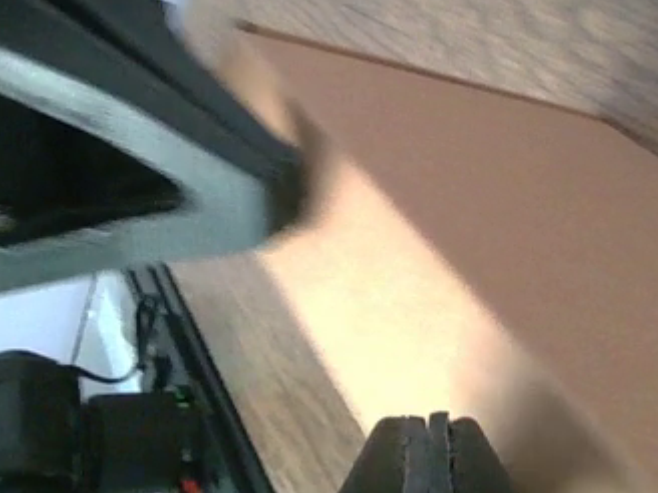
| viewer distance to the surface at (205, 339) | 53.5 centimetres |
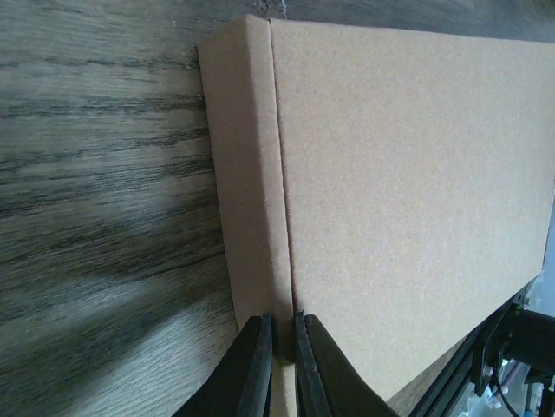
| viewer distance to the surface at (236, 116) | 8.4 centimetres |
